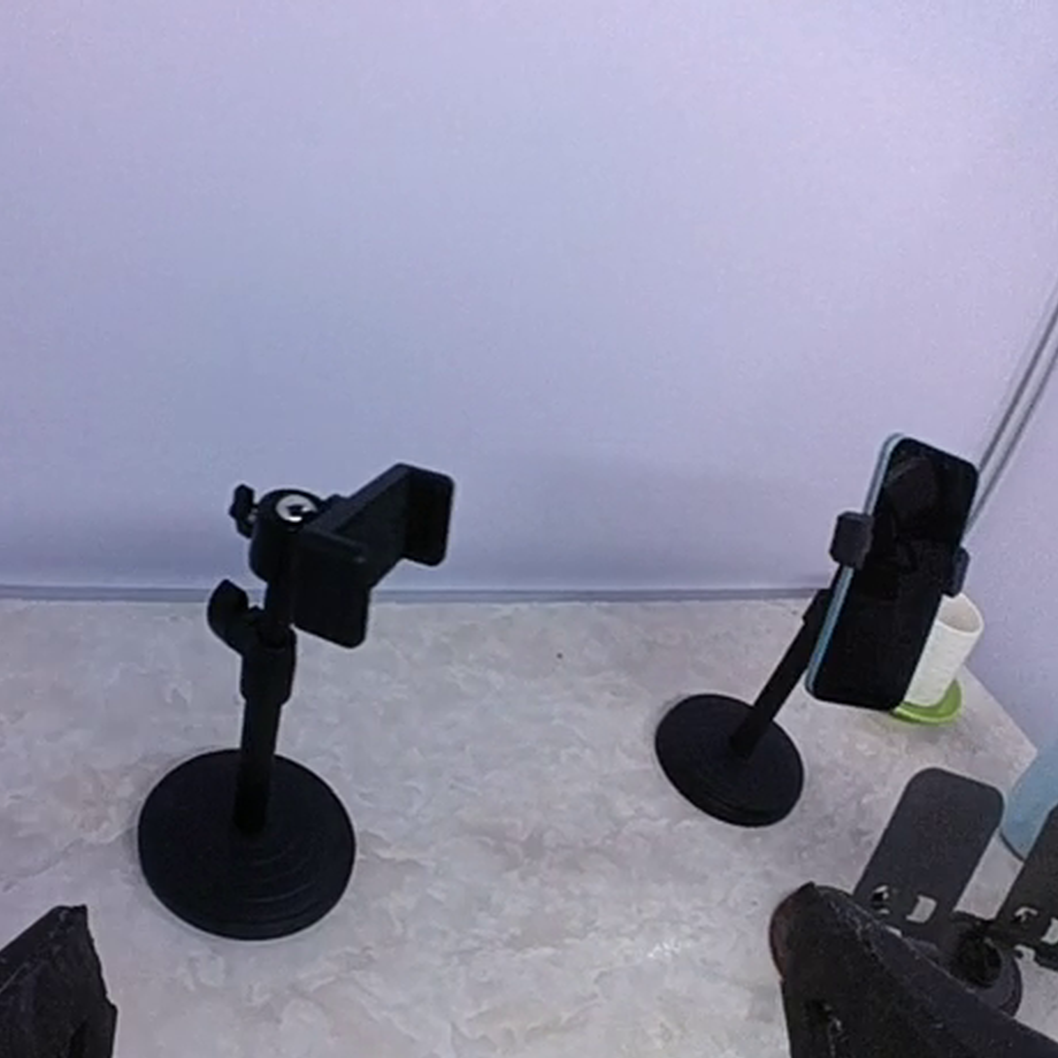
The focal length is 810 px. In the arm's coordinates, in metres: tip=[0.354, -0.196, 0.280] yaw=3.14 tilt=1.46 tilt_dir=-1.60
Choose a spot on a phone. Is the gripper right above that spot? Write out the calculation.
Phone: pixel (921, 500)
Going straight down, the gripper lands: below the picture
Offset right in the picture ≈ 0.265 m
Offset up in the picture ≈ 0.271 m
Picture right, in the arm's axes = (cos(yaw), sin(yaw)) = (cos(3.14), sin(3.14)) = (-1.000, 0.002)
Picture up, in the arm's axes = (-sin(yaw), cos(yaw)) = (-0.002, -1.000)
Move = offset right * picture right + offset up * picture up = 0.265 * (-1.000, 0.002) + 0.271 * (-0.002, -1.000) = (-0.266, -0.270) m
New position = tip + move = (0.354, -0.196) + (-0.266, -0.270) = (0.088, -0.466) m
Distance to move = sqrt((-0.266)^2 + (-0.270)^2) = 0.379 m
Lined up (within 0.02 m)? 0.379 >= 0.02, so no
